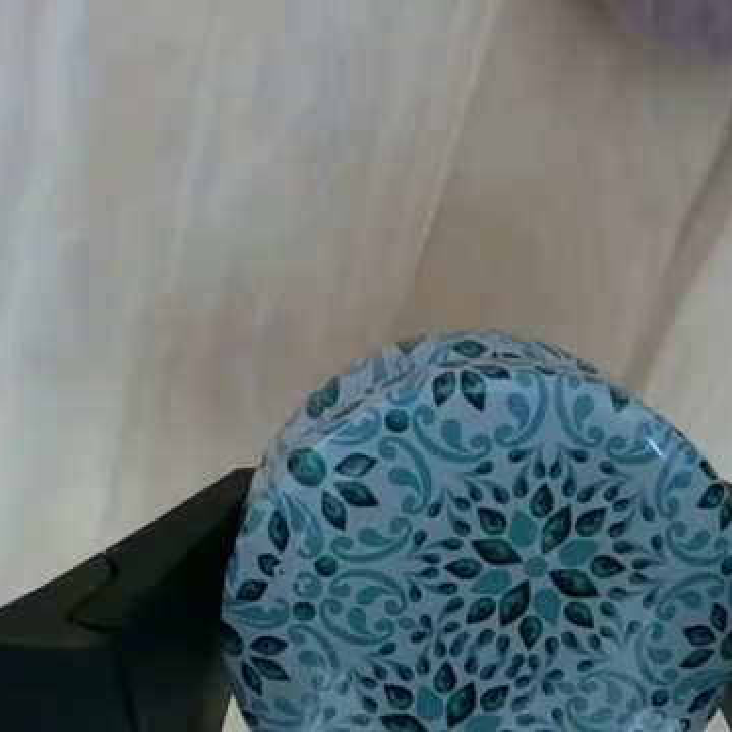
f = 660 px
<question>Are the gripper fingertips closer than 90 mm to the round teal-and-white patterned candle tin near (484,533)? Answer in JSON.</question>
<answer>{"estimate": true}</answer>
